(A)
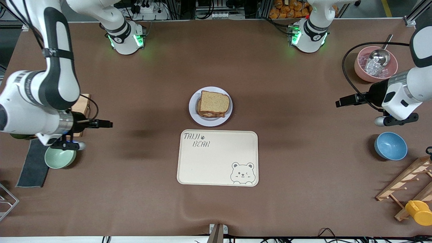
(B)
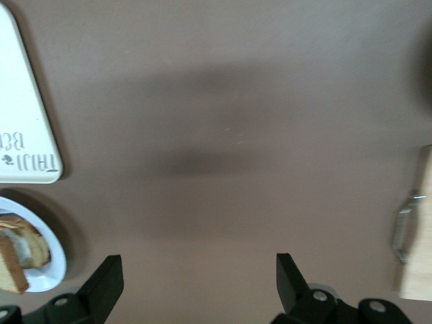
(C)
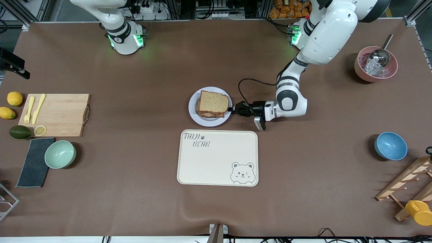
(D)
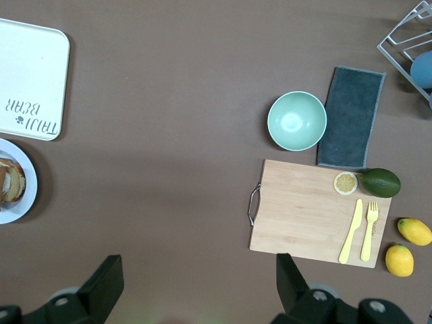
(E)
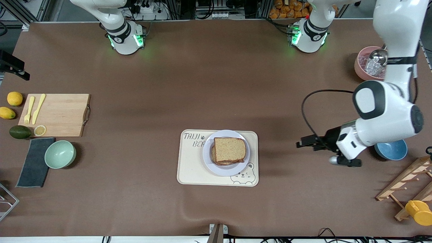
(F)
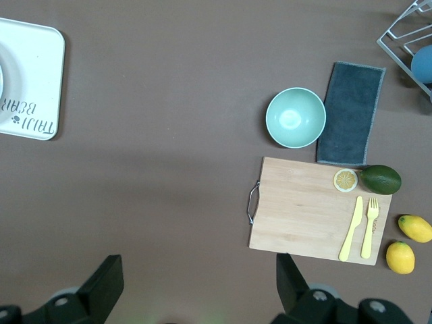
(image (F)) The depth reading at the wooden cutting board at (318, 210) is 25.3 in.
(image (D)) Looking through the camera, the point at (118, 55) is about 24.4 in away.
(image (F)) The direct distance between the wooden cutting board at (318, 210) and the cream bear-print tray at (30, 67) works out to 30.6 in.
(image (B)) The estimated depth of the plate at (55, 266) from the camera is 18.8 in.
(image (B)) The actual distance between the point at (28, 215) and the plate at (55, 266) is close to 4.5 in.
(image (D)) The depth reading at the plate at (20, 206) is 25.3 in.
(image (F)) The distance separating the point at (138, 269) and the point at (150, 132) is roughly 14.2 in.
